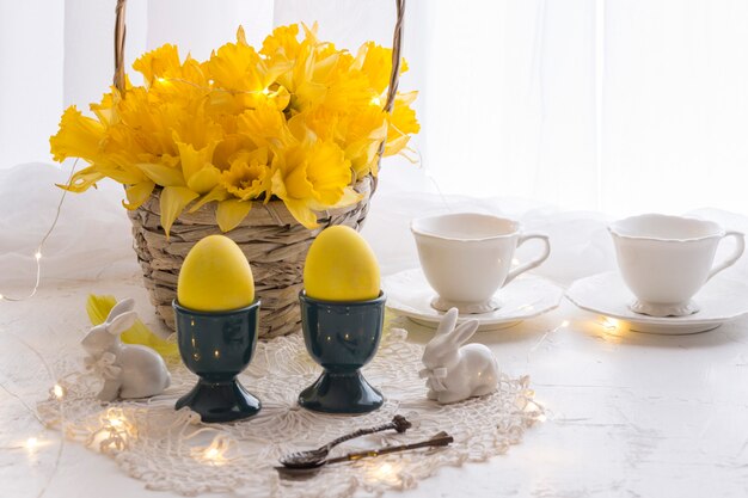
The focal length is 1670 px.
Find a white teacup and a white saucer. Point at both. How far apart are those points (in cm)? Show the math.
White teacup: at (471, 258), depth ≈ 116.8 cm
White saucer: at (504, 317), depth ≈ 118.1 cm
Gap across the image ≈ 4.8 cm
Depth gap = 118.1 - 116.8 = 1.3 cm
Total distance = √(gap across the image² + depth gap²) = √(4.8² + 1.3²) = 5.0 cm
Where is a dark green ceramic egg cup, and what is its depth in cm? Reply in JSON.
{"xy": [342, 352], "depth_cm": 100.5}
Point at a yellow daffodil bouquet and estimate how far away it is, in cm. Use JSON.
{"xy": [244, 129], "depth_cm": 108.6}
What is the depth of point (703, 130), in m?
1.436
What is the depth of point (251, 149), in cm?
110.4
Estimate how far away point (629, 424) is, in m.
1.019
